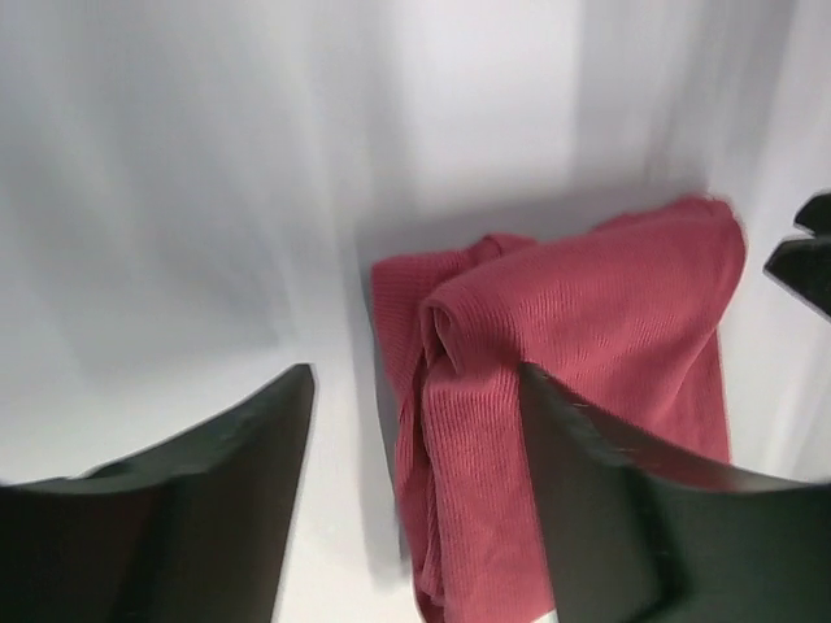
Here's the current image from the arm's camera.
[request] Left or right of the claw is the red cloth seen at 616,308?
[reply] right
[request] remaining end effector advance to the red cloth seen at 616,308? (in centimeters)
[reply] approx. 2.0 centimeters
